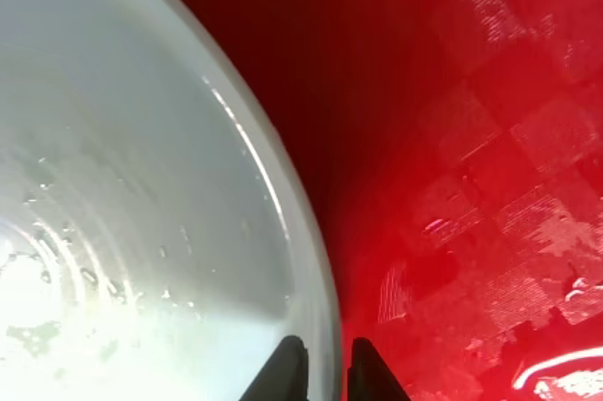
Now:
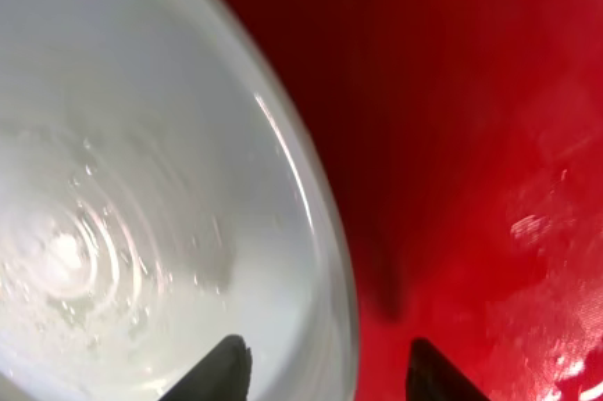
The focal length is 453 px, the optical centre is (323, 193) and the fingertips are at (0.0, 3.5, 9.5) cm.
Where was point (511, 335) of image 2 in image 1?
[433, 332]
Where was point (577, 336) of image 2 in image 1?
[491, 331]
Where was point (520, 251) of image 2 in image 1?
[432, 253]
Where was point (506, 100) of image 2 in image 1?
[407, 108]
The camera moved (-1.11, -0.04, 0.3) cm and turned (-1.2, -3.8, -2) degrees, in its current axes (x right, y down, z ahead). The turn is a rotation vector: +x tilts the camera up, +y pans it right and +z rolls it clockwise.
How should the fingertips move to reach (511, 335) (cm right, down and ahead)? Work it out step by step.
In image 1: (433, 332)
Lens distortion: small
With the camera's turn undone = (433, 332) rotated by (1.2, 3.8, 2) degrees = (460, 328)
Disparity in x = 460 - 511 = -51 px
Pixels from centre = 460 - 323 = 137 px
Depth = (focal length * move right - pixels from centre * move ahead) / disparity = (453 * (-1.11) - 137 * 0.3) / (-51) = (-502.83 - 41.1) / (-51) = -543.93 / (-51) = 10.7 cm
Right of the camera = (x - centre x) * depth / focal length = (511 - 323) * 10.7 / 453 = 4.4 cm
Down from the camera = (y - centre y) * depth / focal length = (335 - 193) * 10.7 / 453 = 3.4 cm
From the fingertips = (right, down, depth) - fingertips = (4.4, 3.4, 10.7) - (0.0, 3.5, 9.5) = (4.4, -0.1, 1.2) cm
Between the fingers? maybe
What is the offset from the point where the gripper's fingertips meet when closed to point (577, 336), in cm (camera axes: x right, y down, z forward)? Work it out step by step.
In image 1: (491, 331)
Lens distortion: small
With the camera's turn undone = (491, 331) rotated by (1.2, 3.8, 2) degrees = (520, 331)
Disparity in x = 520 - 577 = -57 px
Pixels from centre = 520 - 323 = 197 px
Depth = (focal length * move right - pixels from centre * move ahead) / disparity = (453 * (-1.11) - 197 * 0.3) / (-57) = (-502.83 - 59.1) / (-57) = -561.93 / (-57) = 9.9 cm
Right of the camera = (x - centre x) * depth / focal length = (577 - 323) * 9.9 / 453 = 5.6 cm
Down from the camera = (y - centre y) * depth / focal length = (336 - 193) * 9.9 / 453 = 3.1 cm
From the fingertips = (right, down, depth) - fingertips = (5.6, 3.1, 9.9) - (0.0, 3.5, 9.5) = (5.6, -0.4, 0.4) cm
Between the fingers? no
